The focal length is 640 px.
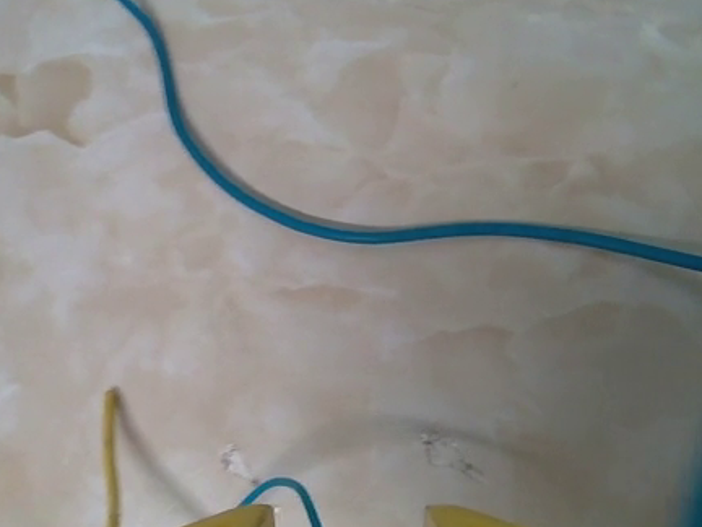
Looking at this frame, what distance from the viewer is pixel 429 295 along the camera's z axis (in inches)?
5.93

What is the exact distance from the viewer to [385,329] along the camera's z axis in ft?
0.500

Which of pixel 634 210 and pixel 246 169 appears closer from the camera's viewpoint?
pixel 634 210

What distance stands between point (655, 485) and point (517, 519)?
29mm

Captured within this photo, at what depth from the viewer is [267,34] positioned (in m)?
0.178

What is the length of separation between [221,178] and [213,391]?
0.056 meters

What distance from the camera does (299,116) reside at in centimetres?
17.0

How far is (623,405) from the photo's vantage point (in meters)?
0.133

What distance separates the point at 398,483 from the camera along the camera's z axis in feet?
0.475

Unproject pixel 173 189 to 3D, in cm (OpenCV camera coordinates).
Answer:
(-4.9, -2.0, 17.8)

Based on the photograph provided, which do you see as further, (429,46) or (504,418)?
(429,46)

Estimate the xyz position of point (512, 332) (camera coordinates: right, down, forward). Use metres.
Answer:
(0.036, 0.016, 0.143)

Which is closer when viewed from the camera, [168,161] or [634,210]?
[634,210]

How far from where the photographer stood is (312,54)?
6.77 inches

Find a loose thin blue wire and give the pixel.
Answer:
(395, 235)

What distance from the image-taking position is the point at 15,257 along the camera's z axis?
0.191m

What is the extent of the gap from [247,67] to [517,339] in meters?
0.102

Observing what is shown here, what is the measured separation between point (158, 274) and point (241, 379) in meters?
0.039
